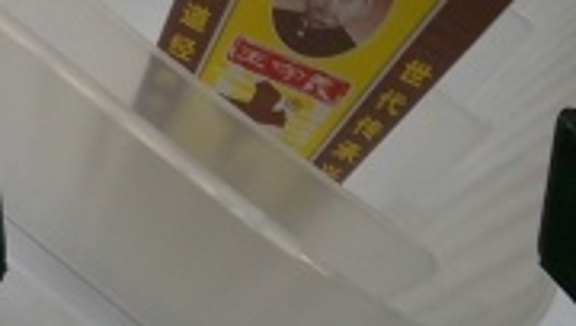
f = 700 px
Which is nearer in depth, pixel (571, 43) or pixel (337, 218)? pixel (337, 218)
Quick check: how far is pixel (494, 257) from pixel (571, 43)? ~3.5 inches
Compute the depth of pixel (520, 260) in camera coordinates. ~5.7 inches
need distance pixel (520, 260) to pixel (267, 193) ~2.2 inches
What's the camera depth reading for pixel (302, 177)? ~6.3 inches
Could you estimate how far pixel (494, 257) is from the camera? ~6.1 inches
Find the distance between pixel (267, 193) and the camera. ~6.6 inches
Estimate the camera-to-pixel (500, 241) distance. ~6.3 inches
